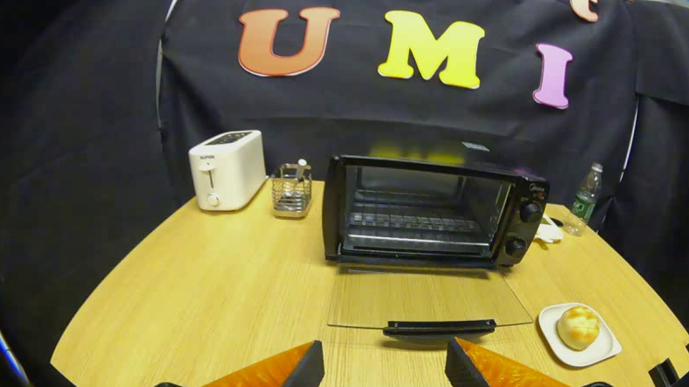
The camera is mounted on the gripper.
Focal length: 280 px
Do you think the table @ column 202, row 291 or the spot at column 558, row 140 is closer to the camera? The table @ column 202, row 291.
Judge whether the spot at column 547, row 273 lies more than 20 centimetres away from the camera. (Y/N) Y.
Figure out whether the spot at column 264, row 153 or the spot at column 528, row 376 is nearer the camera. The spot at column 528, row 376.
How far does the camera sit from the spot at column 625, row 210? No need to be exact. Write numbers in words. Sixty-four centimetres.
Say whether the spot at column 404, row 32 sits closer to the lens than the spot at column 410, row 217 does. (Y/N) N.
